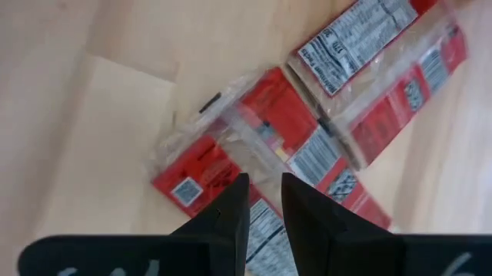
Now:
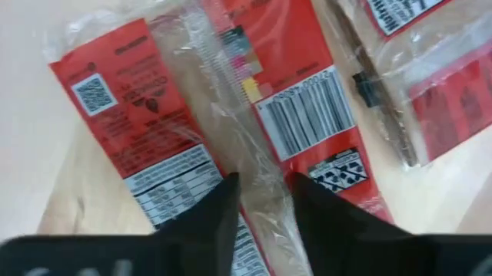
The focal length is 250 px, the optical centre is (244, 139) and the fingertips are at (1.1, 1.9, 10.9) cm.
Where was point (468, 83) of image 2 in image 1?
[378, 117]
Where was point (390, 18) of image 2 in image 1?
[331, 85]
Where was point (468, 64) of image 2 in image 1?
[376, 105]
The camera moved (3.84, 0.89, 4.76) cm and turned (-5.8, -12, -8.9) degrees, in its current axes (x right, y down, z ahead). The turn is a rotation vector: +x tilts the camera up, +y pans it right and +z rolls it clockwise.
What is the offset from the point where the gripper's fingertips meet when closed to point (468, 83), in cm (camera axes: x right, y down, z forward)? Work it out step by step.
In image 1: (378, 117)
Lens distortion: small
Without the rotation = (378, 117) rotated by (5.8, 12, 8.9) degrees = (462, 115)
Shift in y = 115 - 83 = 32 px
Pixels from centre = 115 - 139 = -24 px
Depth = (focal length * move down - pixels from centre * move ahead) / shift = (250 * 0.89 - (-24) * 4.76) / 32 = (222.5 - (-114.24)) / 32 = 336.74 / 32 = 10.5 cm
Right of the camera = (x - centre x) * depth / focal length = (468 - 244) * 10.5 / 250 = 9.4 cm
Down from the camera = (y - centre y) * depth / focal length = (83 - 139) * 10.5 / 250 = -2.4 cm
Offset = (right, down, depth) - fingertips = (9.4, -2.4, 10.5) - (1.1, 1.9, 10.9) = (8.3, -4.3, -0.4) cm
Between the fingers? no
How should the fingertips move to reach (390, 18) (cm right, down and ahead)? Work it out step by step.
In image 1: (331, 85)
Lens distortion: small
Without the rotation = (331, 85) rotated by (5.8, 12, 8.9) degrees = (409, 71)
Shift in y = 71 - 18 = 53 px
Pixels from centre = 71 - 139 = -68 px
Depth = (focal length * move down - pixels from centre * move ahead) / shift = (250 * 0.89 - (-68) * 4.76) / 53 = (222.5 - (-323.68)) / 53 = 546.18 / 53 = 10.3 cm
Right of the camera = (x - centre x) * depth / focal length = (390 - 244) * 10.3 / 250 = 6.0 cm
Down from the camera = (y - centre y) * depth / focal length = (18 - 139) * 10.3 / 250 = -5.0 cm
Offset = (right, down, depth) - fingertips = (6.0, -5.0, 10.3) - (1.1, 1.9, 10.9) = (4.9, -6.9, -0.6) cm
Between the fingers? no
